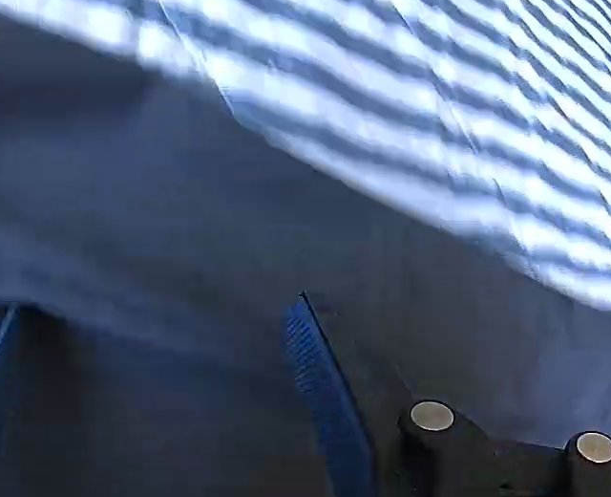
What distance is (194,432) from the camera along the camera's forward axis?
143 mm

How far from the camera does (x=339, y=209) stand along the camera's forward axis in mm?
183

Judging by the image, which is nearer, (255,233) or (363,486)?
(363,486)

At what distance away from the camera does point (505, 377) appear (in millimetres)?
226

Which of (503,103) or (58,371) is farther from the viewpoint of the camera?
(503,103)

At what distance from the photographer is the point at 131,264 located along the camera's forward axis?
0.134 meters

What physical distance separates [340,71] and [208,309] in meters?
0.097

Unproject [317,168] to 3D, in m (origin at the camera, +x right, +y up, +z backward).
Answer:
(0.004, 0.024, -0.180)

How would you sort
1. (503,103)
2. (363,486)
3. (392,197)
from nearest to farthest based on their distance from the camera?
1. (363,486)
2. (392,197)
3. (503,103)

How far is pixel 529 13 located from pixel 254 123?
21.5 centimetres

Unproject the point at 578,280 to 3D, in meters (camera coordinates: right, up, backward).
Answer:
(0.143, -0.021, -0.285)

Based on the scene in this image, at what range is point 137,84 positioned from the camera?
143 millimetres

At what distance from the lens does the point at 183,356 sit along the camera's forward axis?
143 mm

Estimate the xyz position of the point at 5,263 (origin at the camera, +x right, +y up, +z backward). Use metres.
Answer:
(-0.065, -0.005, -0.118)

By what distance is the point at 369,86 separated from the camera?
8.03 inches

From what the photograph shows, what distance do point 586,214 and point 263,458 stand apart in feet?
0.757

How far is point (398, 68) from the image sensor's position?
0.216 metres

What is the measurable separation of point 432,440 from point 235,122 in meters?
0.111

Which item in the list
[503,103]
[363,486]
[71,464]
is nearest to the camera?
[363,486]

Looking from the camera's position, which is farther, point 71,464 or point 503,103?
point 503,103

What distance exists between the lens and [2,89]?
119mm

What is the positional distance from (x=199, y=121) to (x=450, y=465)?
11.2 centimetres
